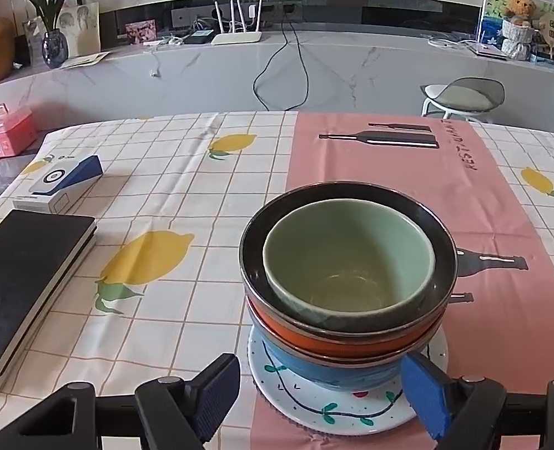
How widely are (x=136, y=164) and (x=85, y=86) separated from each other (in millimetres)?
1351

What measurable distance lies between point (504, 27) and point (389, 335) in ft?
5.743

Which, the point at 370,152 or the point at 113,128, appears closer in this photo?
the point at 370,152

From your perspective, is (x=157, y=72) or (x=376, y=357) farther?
(x=157, y=72)

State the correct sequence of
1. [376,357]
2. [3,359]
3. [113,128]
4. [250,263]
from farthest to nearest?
[113,128]
[3,359]
[250,263]
[376,357]

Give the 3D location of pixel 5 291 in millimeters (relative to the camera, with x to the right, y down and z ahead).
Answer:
(-264, 56, 334)

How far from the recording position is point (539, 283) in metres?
0.338

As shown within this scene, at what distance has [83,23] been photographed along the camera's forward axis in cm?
162.5

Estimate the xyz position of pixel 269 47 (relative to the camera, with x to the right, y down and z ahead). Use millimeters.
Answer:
(-40, -674, 1474)

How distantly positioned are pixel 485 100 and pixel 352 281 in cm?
126.2

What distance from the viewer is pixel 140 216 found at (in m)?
0.451

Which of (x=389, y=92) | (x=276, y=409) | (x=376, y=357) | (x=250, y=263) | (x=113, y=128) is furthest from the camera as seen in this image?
(x=389, y=92)

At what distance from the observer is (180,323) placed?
0.331 meters

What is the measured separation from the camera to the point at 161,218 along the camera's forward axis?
1.457ft

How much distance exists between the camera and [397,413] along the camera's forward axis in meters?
0.237

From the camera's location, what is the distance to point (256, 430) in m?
0.245

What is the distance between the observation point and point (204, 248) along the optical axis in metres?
0.403

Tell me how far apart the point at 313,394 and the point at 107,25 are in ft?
6.462

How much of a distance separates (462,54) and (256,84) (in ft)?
2.685

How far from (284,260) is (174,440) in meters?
0.172

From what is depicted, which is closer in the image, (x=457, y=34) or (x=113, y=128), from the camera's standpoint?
(x=113, y=128)

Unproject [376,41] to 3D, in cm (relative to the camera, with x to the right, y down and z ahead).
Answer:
(36.9, -72.5, 148.0)

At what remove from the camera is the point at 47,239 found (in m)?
0.391
